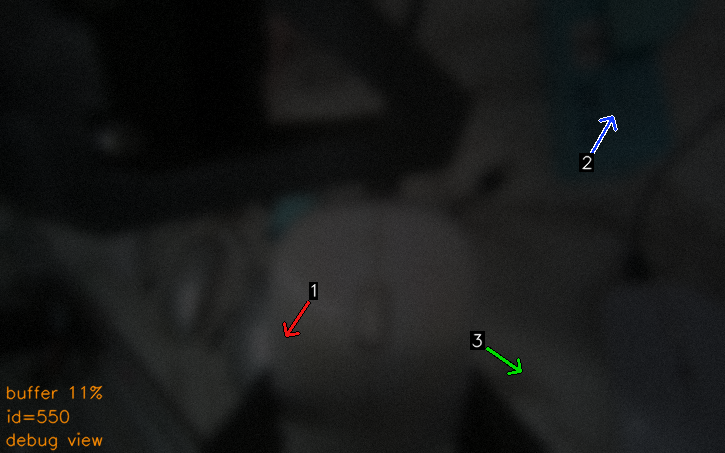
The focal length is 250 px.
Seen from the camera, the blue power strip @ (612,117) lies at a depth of 154 mm.
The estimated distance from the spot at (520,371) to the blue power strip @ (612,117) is 163 mm.
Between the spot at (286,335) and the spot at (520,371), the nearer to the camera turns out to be the spot at (286,335).
